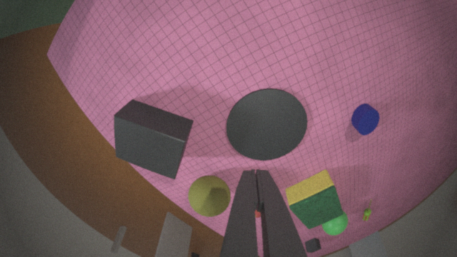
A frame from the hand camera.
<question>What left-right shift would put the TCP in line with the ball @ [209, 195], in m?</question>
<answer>left by 0.040 meters</answer>
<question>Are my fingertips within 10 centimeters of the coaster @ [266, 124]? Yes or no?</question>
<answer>yes</answer>
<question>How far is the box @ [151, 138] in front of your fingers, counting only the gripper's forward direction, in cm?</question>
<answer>4.6 centimeters</answer>
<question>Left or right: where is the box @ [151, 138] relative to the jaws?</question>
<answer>left</answer>
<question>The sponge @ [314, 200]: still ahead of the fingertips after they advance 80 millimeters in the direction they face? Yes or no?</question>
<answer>no</answer>
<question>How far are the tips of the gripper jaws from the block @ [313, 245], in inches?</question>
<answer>17.4 inches</answer>
